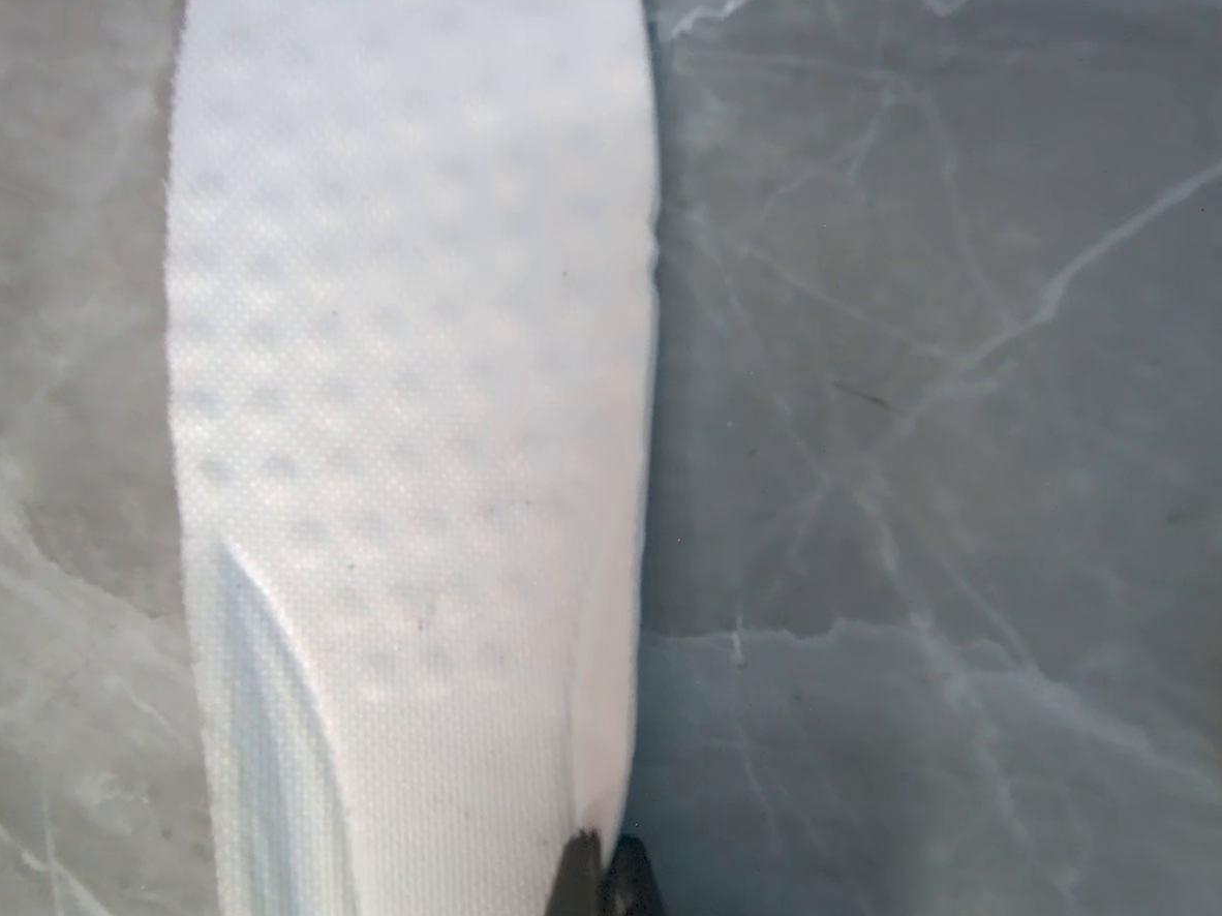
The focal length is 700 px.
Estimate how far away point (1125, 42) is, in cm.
8.6
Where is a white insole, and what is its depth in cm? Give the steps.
Pixel: (410, 208)
Edges: (180, 495), (642, 495)
Span in the image = 642 - 180 = 462 px
Real span ≈ 7.0 cm
Distance from the camera = focal length * real span / span in the image = 700 * 7.0 / 462 = 10.6 cm
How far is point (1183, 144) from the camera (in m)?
0.085
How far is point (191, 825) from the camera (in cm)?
11.7
